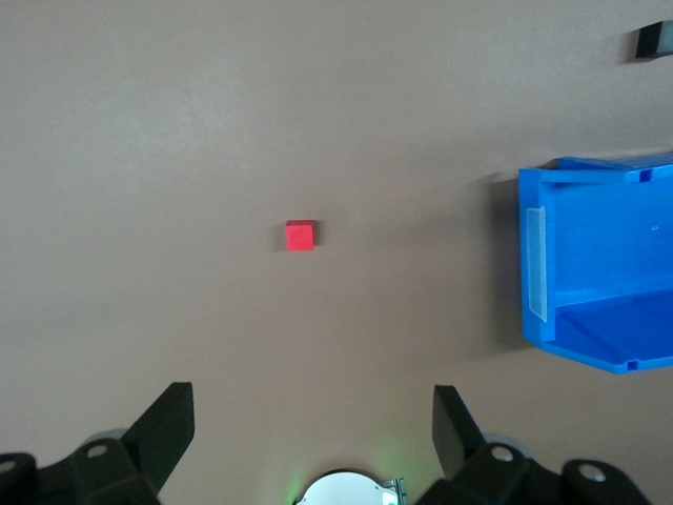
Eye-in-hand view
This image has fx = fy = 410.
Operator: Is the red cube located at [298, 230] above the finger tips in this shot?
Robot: Yes.
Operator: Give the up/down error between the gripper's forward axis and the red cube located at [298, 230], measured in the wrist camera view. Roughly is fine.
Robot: It's 6cm up.
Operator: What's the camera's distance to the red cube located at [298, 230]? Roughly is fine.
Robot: That's 53cm.
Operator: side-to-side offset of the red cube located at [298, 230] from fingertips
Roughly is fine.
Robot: Close to 4cm left.
